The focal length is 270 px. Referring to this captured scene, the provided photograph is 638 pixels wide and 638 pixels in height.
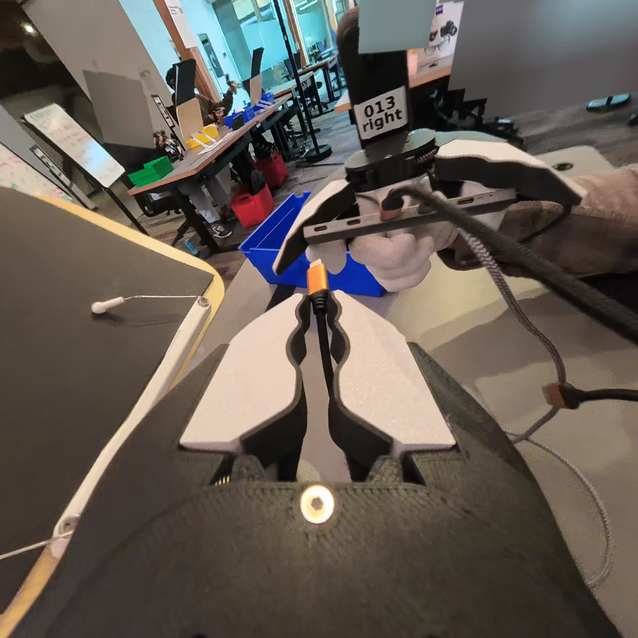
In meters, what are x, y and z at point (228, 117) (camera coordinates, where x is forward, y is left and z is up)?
(2.764, 0.939, 2.078)

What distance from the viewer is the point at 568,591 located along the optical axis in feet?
0.14

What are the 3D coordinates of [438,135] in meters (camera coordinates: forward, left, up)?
(0.209, -0.093, 0.143)

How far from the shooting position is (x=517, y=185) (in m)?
0.14

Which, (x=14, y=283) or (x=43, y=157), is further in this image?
(x=43, y=157)

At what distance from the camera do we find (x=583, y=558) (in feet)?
0.67

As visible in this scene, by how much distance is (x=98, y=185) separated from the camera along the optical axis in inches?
48.30

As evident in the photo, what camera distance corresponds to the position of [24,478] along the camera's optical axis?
0.17 metres

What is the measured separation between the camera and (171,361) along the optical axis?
9.22 inches

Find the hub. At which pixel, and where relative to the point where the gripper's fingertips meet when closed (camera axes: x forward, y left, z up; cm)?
(407, 215), offset (1.6, -5.2, 5.0)

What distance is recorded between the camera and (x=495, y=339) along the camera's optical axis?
340mm

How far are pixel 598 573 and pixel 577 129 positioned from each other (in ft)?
9.85

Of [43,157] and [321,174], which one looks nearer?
[43,157]

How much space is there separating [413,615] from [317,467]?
300 mm

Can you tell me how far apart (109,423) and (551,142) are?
9.842 ft

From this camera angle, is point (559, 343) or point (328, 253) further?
point (559, 343)

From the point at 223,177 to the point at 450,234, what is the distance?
347.8 centimetres

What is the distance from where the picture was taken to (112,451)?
18.5cm

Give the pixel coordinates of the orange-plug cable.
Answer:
[317,279]
